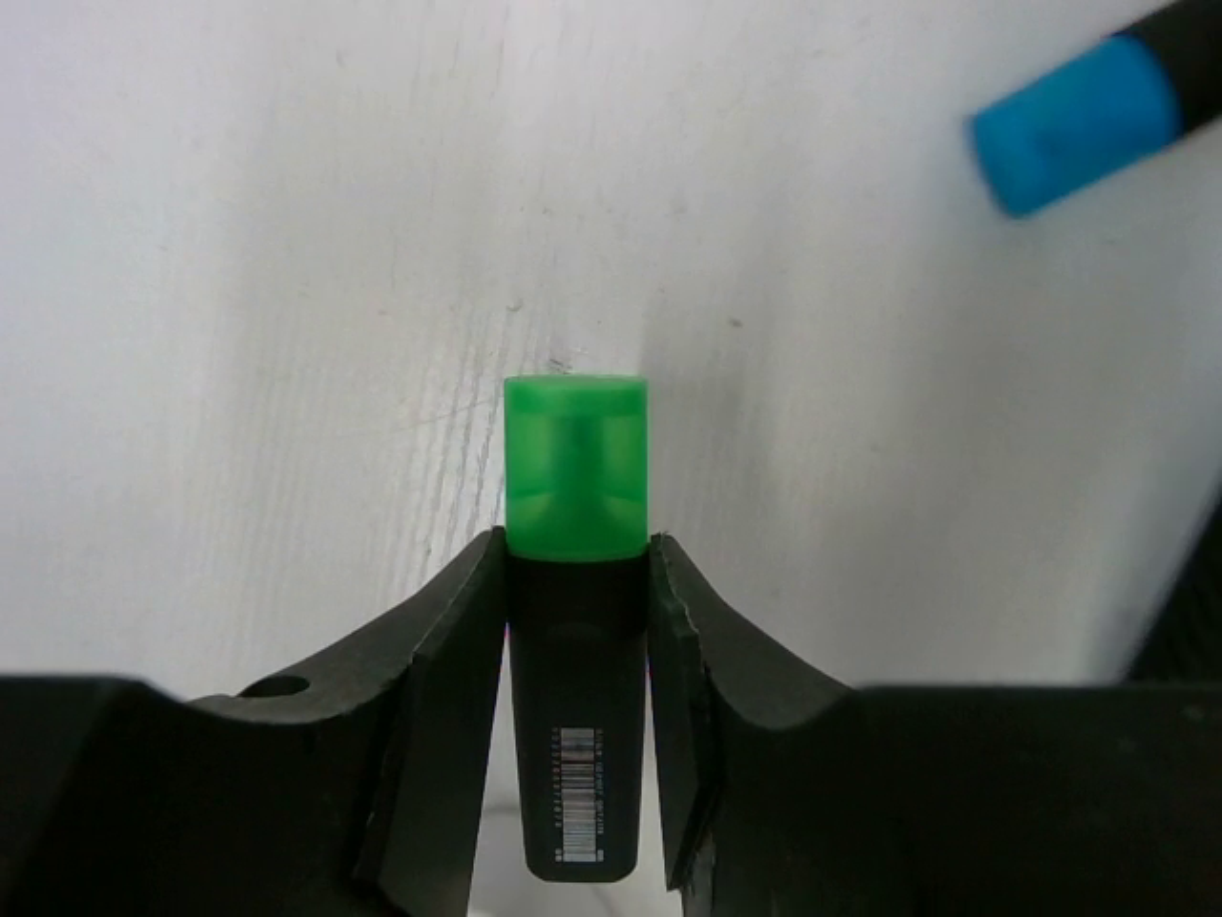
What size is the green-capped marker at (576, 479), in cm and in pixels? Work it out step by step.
True span ≈ 3.3 cm
Edge pixels: (575, 376), (577, 559)
Span in pixels = √((577 - 575)² + (559 - 376)²) = 183 px
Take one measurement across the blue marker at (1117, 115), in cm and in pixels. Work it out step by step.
True span ≈ 2.8 cm
Edge pixels: (1082, 53), (1141, 158)
Span in pixels = √((1141 - 1082)² + (158 - 53)²) = 120 px
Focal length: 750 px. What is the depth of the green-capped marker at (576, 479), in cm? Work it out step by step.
Distance from the camera = focal length × true span / span in pixels = 750 × 3.3 / 183 = 13.5 cm
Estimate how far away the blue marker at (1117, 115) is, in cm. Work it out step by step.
Distance from the camera = focal length × true span / span in pixels = 750 × 2.8 / 120 = 17.5 cm
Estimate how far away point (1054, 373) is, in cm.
18.7
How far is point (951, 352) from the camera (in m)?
0.191
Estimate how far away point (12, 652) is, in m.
0.235
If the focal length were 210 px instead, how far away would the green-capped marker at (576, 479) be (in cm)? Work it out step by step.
Distance from the camera = focal length × true span / span in pixels = 210 × 3.3 / 183 = 3.8 cm
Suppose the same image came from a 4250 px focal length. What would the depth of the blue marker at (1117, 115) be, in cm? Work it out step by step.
Distance from the camera = focal length × true span / span in pixels = 4250 × 2.8 / 120 = 99.2 cm
